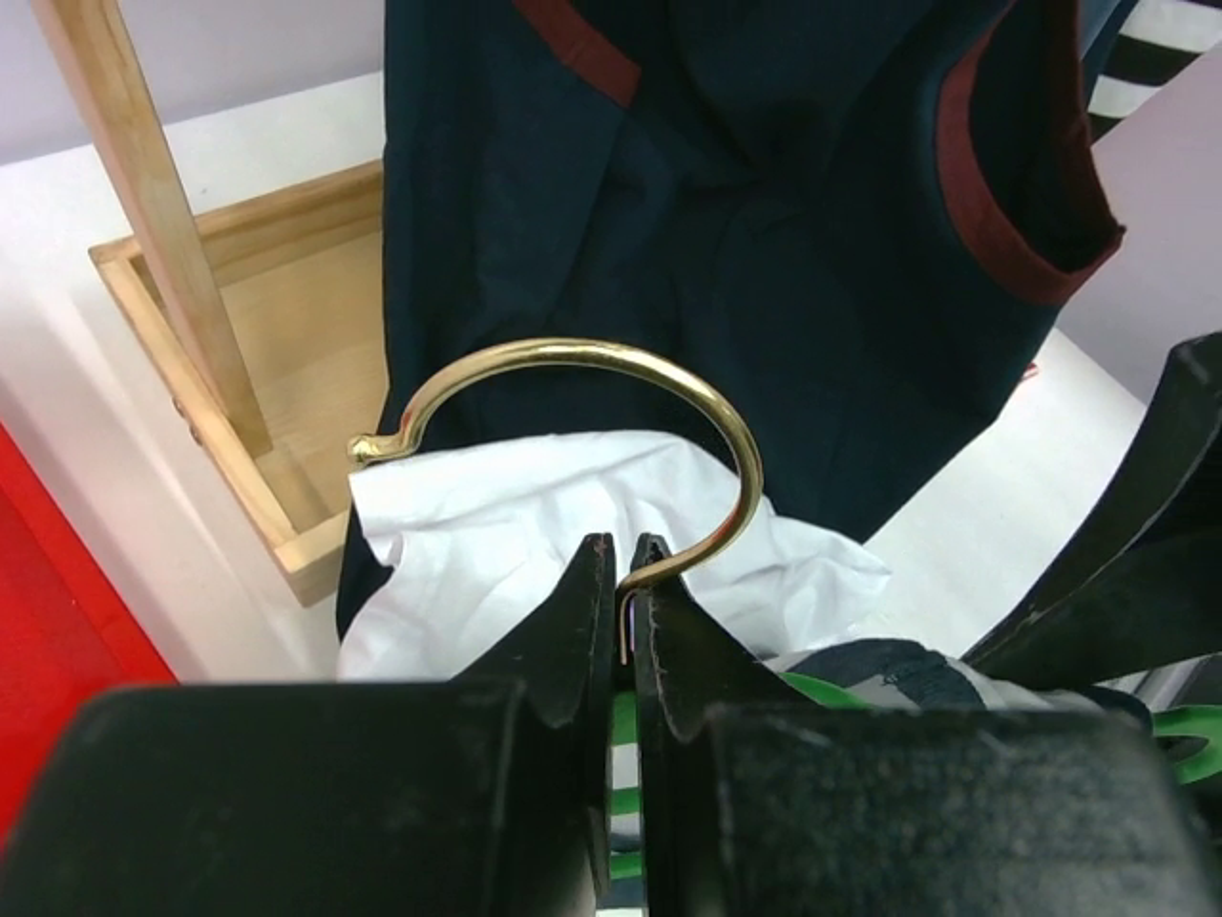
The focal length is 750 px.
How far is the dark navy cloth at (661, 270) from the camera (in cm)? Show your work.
True size ≈ 28.6 cm
Opposite edges: (384, 270), (1093, 270)
Size in the image = 1093 − 384 = 709 px
Distance from the camera = focal length × true size ÷ size in the image = 750 × 28.6 ÷ 709 = 30.3 cm
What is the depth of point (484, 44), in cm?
30.1
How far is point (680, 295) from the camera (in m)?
0.37
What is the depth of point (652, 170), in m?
0.34
